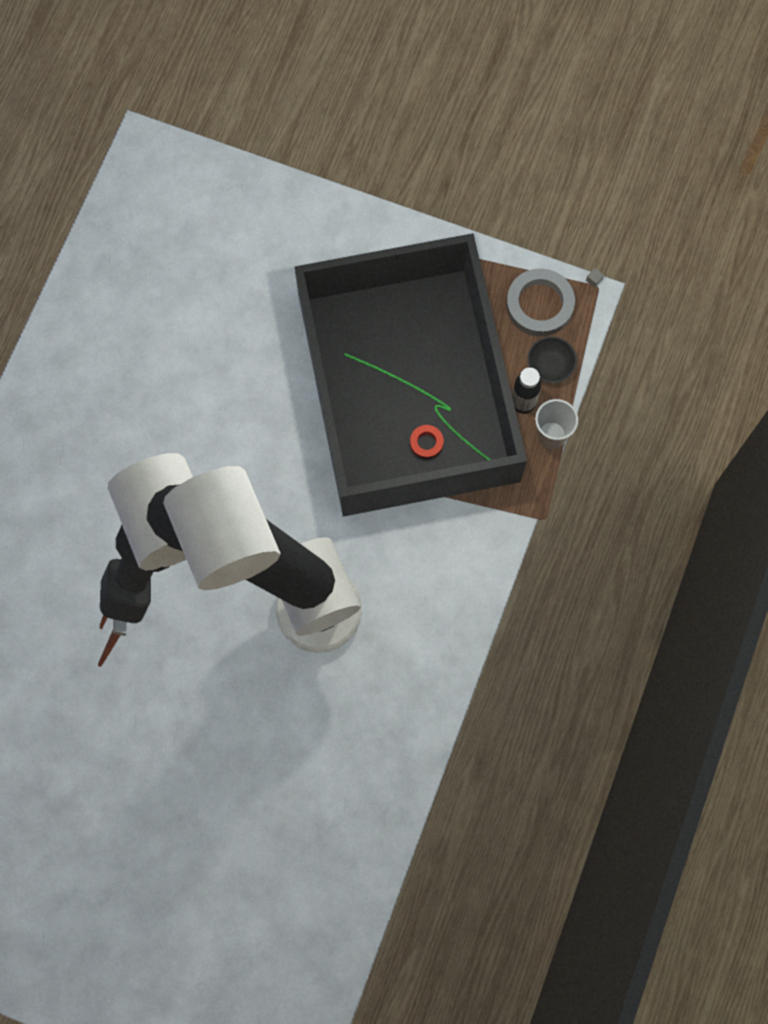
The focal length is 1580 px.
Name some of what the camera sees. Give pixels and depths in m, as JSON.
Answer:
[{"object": "bottle", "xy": [526, 391], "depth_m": 2.544}]

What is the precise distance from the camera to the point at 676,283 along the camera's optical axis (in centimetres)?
361.8

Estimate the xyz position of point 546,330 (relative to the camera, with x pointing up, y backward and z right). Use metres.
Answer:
(0.305, -2.650, 0.273)

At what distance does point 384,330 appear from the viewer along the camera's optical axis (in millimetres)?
2673

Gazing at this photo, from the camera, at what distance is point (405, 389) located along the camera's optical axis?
2645 millimetres

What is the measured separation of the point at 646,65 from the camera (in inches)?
148.24

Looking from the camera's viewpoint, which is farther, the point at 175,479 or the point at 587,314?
the point at 587,314

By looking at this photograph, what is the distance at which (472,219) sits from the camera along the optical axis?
366.1 centimetres

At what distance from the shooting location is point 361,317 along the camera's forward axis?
2679mm

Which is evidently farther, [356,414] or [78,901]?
[356,414]

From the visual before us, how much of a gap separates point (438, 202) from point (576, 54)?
20.14 inches

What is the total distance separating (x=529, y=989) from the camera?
3.212 metres

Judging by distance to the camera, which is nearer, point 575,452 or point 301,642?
point 301,642

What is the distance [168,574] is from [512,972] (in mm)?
1228

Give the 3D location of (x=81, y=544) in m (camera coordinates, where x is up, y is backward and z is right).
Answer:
(-0.053, -2.581, -0.495)

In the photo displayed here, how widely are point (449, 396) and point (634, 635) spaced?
3.245 feet

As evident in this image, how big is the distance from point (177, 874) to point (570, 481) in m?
1.429

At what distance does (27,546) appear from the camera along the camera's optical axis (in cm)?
258.0
